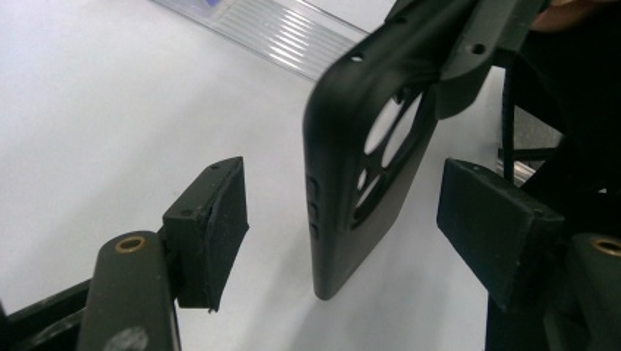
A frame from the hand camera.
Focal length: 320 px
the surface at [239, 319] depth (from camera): 20 centimetres.
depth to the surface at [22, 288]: 17 centimetres.
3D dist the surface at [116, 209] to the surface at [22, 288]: 6 centimetres.
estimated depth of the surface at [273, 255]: 22 centimetres.
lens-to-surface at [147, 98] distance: 26 centimetres.
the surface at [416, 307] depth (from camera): 23 centimetres.
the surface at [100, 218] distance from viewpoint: 20 centimetres.
